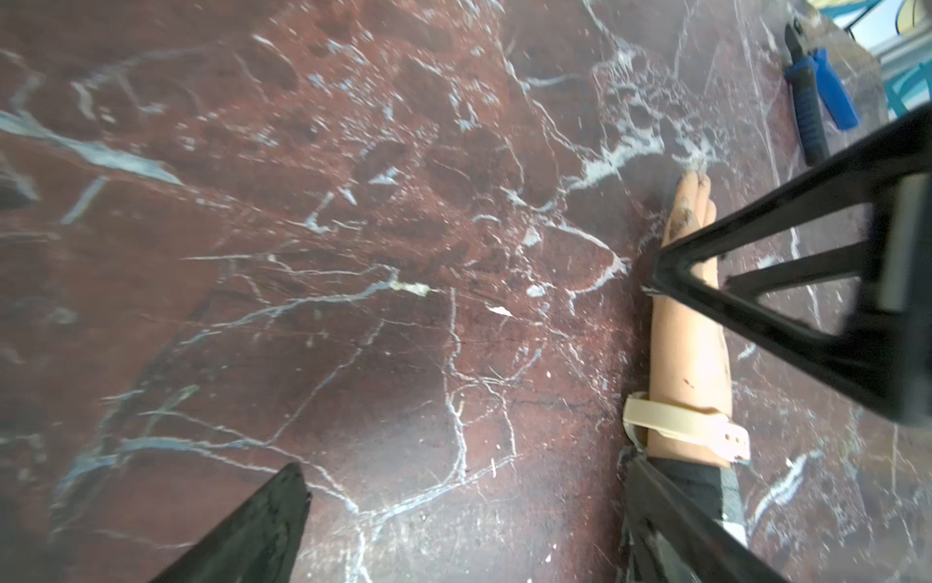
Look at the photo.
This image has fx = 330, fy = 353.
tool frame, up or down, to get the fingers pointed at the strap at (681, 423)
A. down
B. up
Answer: A
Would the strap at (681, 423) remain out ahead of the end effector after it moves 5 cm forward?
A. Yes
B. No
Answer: A
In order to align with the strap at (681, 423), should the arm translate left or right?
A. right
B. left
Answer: A
